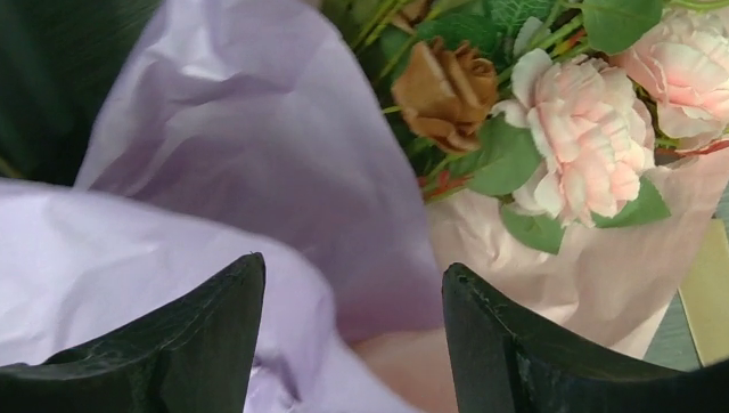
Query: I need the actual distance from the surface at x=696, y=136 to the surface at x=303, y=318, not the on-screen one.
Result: Approximately 17.7 cm.
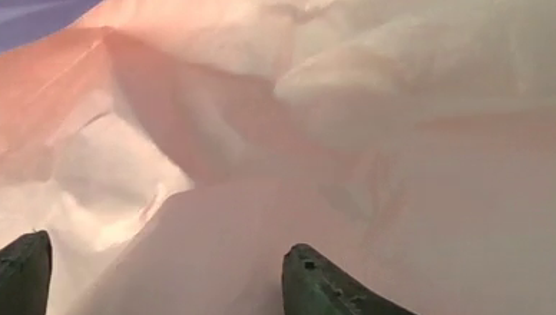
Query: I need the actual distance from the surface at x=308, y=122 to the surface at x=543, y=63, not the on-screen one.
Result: Approximately 8.2 cm.
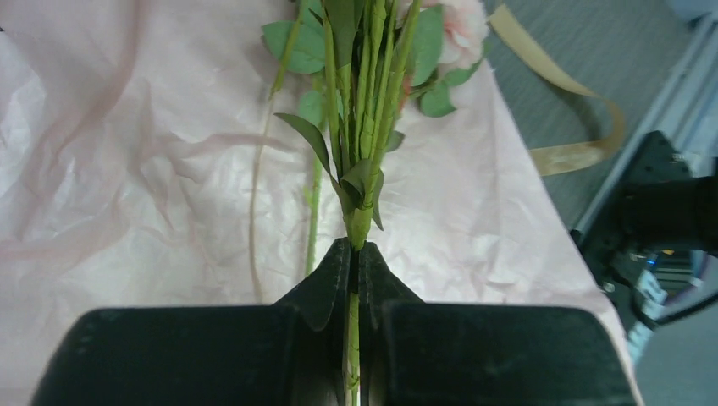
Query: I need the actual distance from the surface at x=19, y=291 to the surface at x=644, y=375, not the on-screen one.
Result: Approximately 48.5 cm.
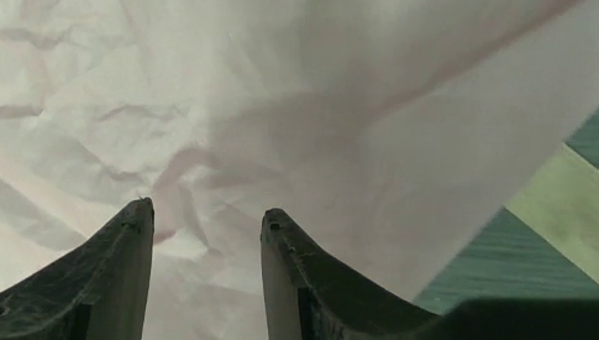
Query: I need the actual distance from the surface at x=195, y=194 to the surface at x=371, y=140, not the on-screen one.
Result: Approximately 6.9 cm.
